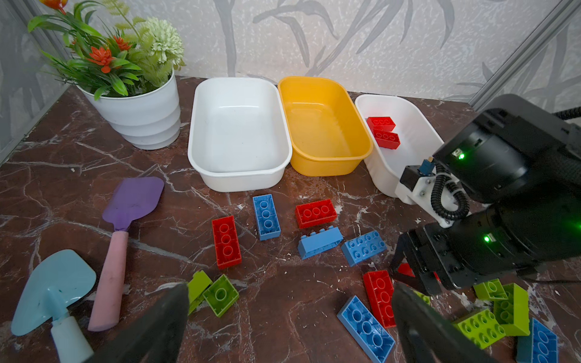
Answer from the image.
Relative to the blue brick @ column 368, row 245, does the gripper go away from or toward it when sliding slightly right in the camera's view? toward
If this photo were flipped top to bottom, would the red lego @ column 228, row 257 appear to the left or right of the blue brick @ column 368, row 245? left
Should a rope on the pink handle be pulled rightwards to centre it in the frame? yes
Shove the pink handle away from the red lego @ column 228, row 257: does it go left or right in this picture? left
